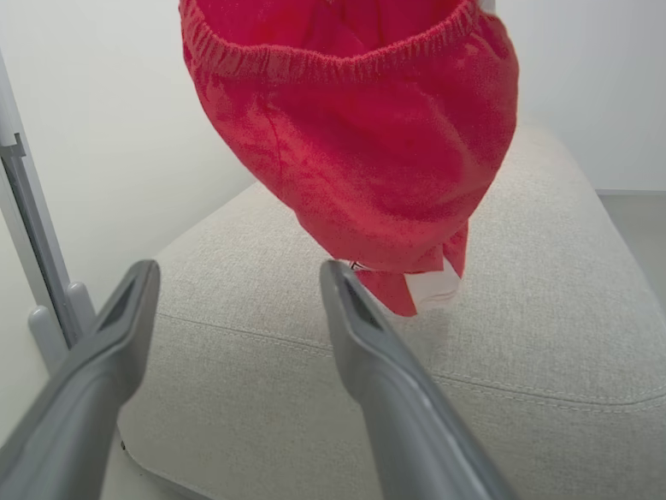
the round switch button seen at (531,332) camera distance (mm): Round switch button not visible
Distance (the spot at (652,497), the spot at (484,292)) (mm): 172
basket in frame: No
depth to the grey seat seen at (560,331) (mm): 355
